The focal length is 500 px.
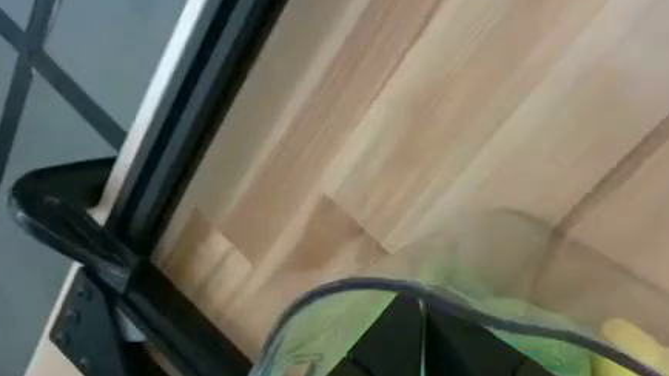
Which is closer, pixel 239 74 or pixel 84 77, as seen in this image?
pixel 239 74

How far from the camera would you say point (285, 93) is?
224 mm

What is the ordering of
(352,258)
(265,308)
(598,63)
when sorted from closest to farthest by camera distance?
1. (598,63)
2. (352,258)
3. (265,308)

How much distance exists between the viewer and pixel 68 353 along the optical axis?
0.311 metres

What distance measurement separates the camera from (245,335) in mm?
265

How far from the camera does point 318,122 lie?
220 mm

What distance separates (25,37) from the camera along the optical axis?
1.436 metres

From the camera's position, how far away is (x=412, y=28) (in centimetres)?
19.3

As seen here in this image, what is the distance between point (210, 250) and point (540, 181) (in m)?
0.167

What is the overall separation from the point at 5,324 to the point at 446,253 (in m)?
1.977

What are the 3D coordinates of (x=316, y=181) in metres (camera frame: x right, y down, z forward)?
(-0.008, -0.003, 0.226)

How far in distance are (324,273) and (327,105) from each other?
0.252ft

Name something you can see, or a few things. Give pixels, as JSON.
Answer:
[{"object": "green towel", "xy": [551, 353]}]

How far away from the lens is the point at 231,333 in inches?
10.59

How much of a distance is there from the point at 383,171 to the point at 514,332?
8.3 centimetres

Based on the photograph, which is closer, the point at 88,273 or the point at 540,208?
the point at 540,208

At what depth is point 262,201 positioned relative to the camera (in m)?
0.242

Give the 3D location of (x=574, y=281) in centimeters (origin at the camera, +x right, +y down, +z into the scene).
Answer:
(9.0, 3.5, 17.9)
